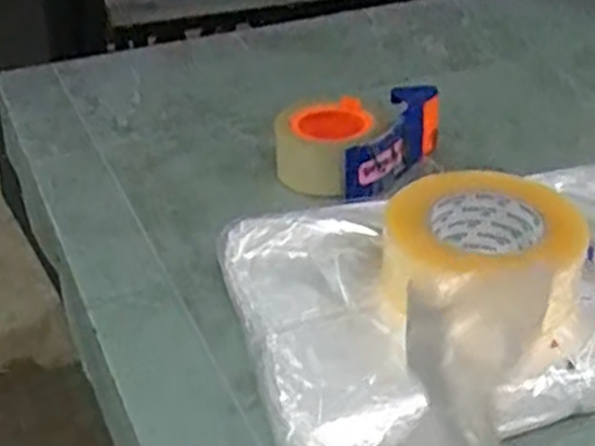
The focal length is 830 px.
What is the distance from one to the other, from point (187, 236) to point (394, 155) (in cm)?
19.9

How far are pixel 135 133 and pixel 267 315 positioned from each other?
407mm

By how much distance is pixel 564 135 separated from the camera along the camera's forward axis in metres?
0.862

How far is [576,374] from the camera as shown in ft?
1.689

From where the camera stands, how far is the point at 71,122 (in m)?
0.917

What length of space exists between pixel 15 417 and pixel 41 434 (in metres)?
0.075

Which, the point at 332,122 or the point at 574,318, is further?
the point at 332,122

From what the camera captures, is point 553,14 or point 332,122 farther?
point 553,14

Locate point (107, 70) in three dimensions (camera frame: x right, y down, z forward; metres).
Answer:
(-0.238, -0.192, 1.055)

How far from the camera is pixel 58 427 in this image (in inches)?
69.49

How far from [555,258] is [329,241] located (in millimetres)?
162

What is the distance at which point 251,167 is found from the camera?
815 millimetres

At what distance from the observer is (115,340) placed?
0.622 metres

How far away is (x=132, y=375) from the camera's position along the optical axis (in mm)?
589

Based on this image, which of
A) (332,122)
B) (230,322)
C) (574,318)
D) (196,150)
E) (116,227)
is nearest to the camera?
(574,318)

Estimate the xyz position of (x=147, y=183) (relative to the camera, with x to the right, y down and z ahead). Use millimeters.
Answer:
(-146, -38, 820)

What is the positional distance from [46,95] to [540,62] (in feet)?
1.984

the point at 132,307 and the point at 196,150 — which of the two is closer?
the point at 132,307

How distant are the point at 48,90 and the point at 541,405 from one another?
0.754m

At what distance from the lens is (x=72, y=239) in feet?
2.483

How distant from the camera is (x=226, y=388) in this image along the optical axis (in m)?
0.551

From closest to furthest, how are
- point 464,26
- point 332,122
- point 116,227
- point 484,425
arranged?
point 484,425, point 116,227, point 332,122, point 464,26

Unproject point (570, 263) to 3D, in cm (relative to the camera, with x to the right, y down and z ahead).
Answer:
(18.2, 2.7, 55.2)
